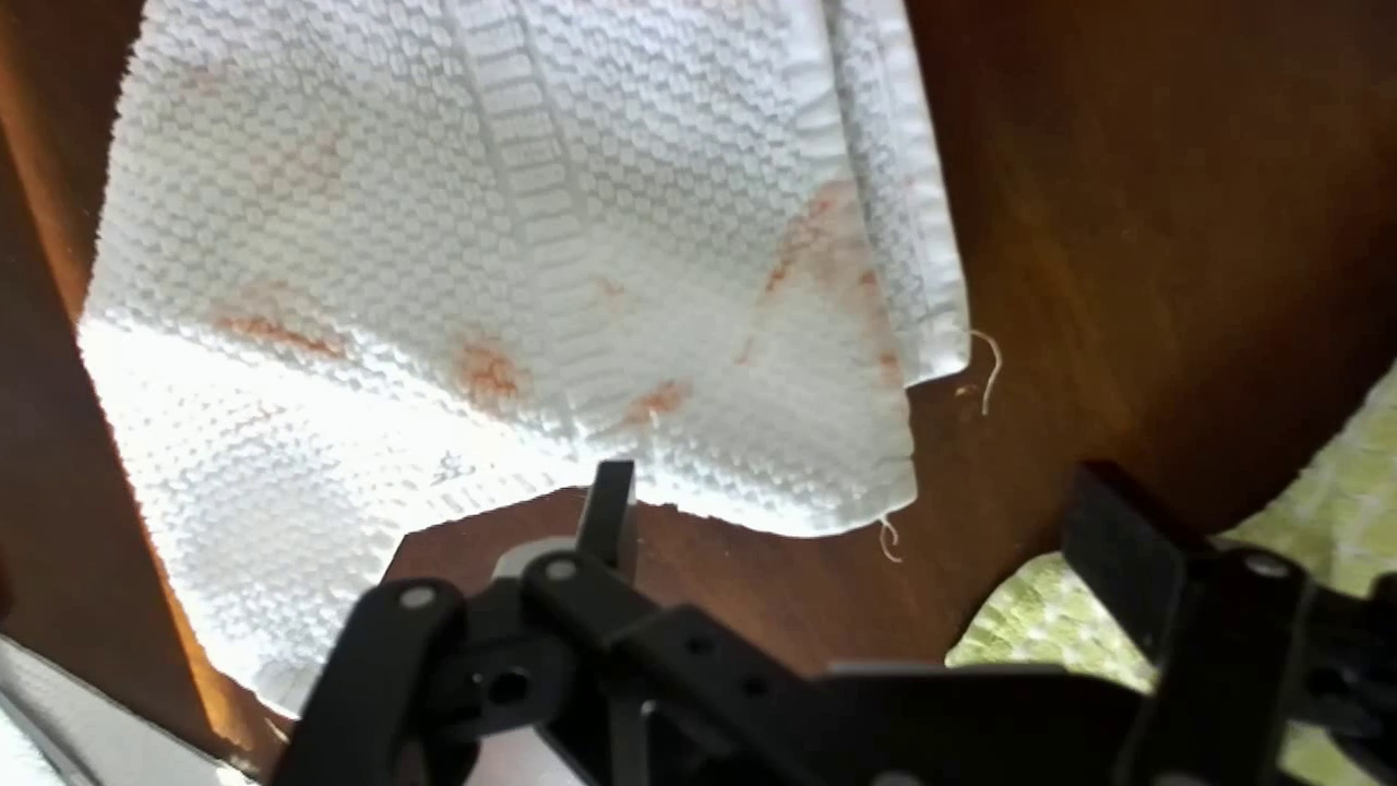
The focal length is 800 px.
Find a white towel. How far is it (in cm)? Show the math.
Location: (490, 219)
Opposite edges: (82, 355), (968, 355)
Size in the image = 968 − 82 = 886 px
True size ≈ 20.8 cm
Distance from the camera = focal length × true size / size in the image = 800 × 20.8 / 886 = 18.8 cm
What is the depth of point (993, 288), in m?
0.184
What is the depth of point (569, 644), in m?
0.106
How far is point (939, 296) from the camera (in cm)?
17.9
